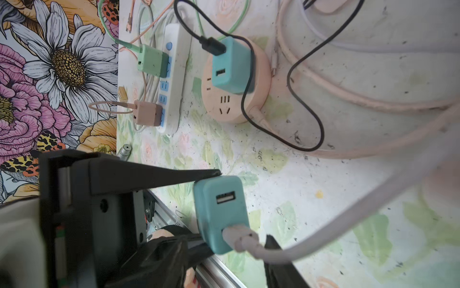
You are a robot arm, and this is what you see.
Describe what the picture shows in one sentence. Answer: A black gripper holds a teal USB charger with a white cable plugged into it, above a pale floral surface with power strips, other chargers and several cables.
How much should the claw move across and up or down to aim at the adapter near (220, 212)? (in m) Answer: 0.002 metres left and 0.017 metres up should do it.
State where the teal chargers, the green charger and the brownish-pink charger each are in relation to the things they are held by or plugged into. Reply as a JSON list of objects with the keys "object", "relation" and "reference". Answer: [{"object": "teal charger with white cable", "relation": "in", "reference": "black gripper"}, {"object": "teal charger with black cable", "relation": "on", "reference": "round pink power socket"}, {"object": "green charger", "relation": "on", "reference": "white power strip"}, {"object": "brownish-pink charger", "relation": "on", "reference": "white power strip"}]
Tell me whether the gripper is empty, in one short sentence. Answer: No, the gripper is not empty.
